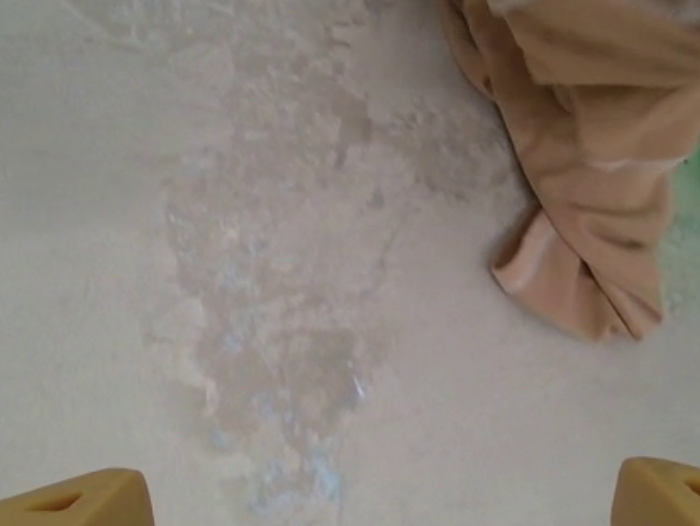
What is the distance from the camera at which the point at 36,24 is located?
0.280 meters

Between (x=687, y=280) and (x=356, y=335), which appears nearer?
(x=356, y=335)

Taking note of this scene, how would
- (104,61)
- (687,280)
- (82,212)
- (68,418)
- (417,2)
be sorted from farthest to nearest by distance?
(687,280) → (417,2) → (104,61) → (82,212) → (68,418)

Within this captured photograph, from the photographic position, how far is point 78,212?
268 mm

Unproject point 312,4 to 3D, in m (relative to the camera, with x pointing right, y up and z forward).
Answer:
(-0.020, 0.140, 0.356)

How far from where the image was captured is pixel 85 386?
0.830 ft

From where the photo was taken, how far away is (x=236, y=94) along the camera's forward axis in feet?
1.045

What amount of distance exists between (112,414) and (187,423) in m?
0.029

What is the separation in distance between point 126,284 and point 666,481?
230 millimetres

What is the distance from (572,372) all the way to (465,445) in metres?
0.090

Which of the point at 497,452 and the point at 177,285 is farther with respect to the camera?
the point at 497,452

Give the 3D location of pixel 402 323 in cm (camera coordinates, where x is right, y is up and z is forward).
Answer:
(2.6, -3.0, 33.0)

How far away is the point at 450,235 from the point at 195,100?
5.87 inches

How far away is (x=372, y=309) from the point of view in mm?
323

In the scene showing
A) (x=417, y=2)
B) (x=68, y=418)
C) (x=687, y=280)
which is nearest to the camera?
(x=68, y=418)

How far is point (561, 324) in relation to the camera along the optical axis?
0.373 m

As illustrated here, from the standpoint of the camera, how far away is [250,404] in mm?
281

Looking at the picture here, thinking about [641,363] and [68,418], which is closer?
[68,418]

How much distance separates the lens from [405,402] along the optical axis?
0.319 meters

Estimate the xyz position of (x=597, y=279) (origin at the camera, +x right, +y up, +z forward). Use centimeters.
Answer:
(14.8, -1.0, 38.9)

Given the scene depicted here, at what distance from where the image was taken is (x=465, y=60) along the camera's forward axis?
0.390 metres

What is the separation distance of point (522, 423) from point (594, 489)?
6.0 cm

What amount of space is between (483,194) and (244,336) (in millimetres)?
170
